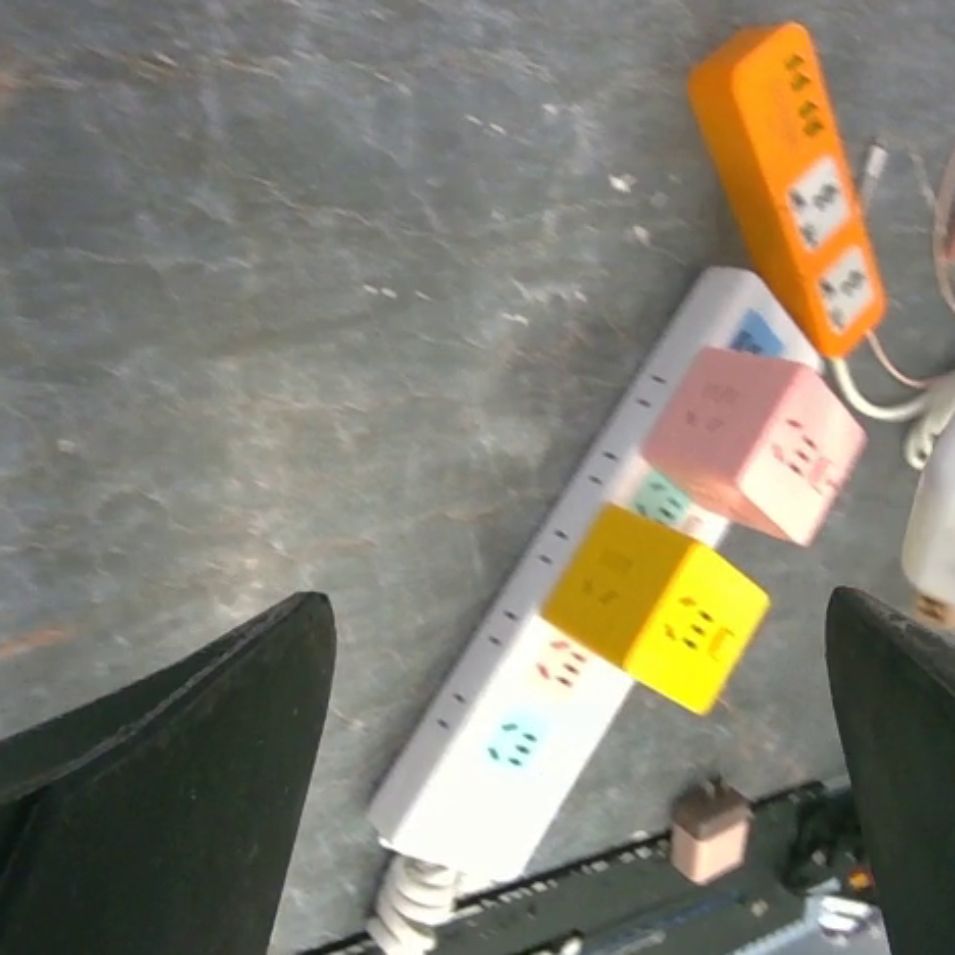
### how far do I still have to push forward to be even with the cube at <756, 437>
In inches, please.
6.2 in along the approach axis.

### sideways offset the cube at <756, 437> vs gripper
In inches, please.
About 2.7 in right, I think.

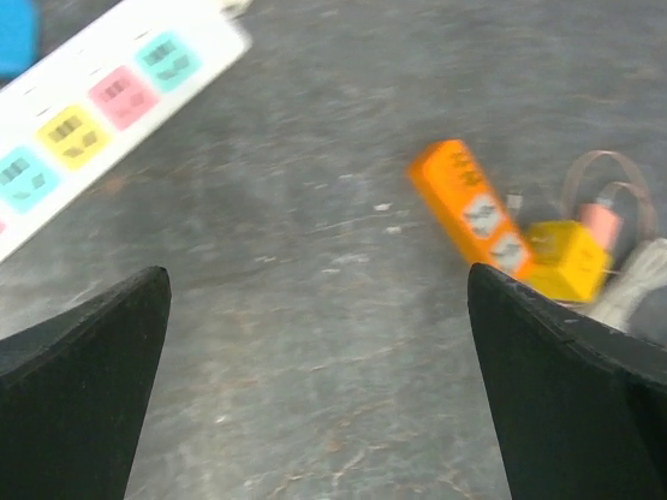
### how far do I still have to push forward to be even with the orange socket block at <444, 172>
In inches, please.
9.8 in along the approach axis.

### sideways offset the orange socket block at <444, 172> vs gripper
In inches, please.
About 4.5 in right, I think.

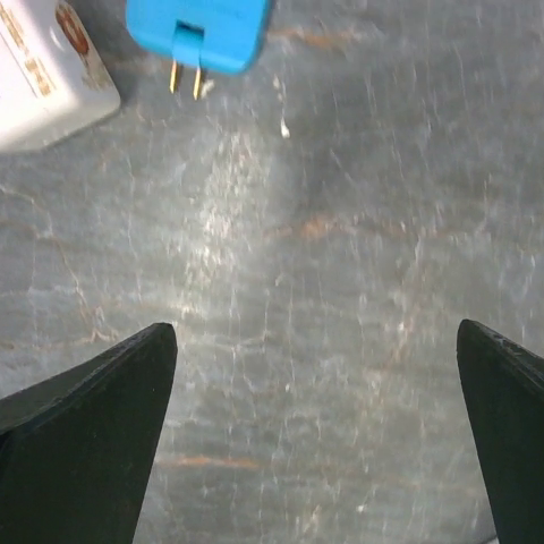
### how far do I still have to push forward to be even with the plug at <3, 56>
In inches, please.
4.7 in along the approach axis.

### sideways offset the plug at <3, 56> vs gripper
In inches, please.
About 5.1 in left, I think.

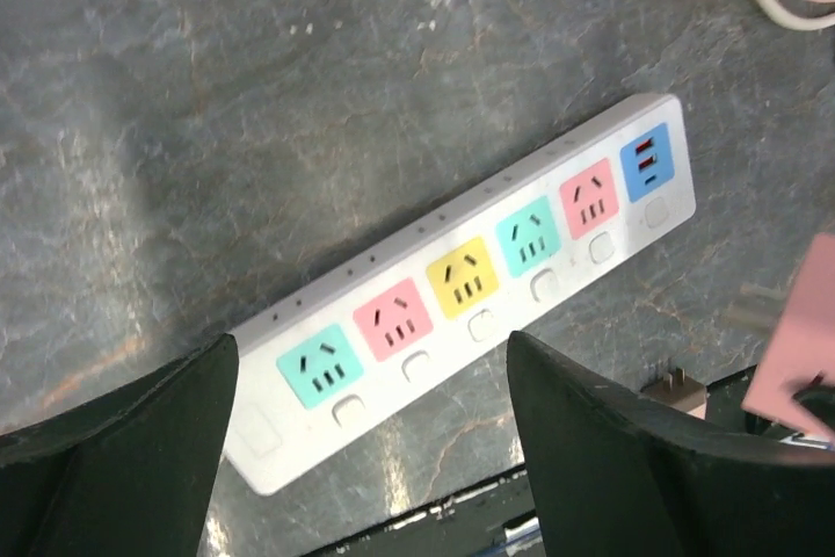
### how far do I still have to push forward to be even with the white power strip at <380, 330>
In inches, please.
2.2 in along the approach axis.

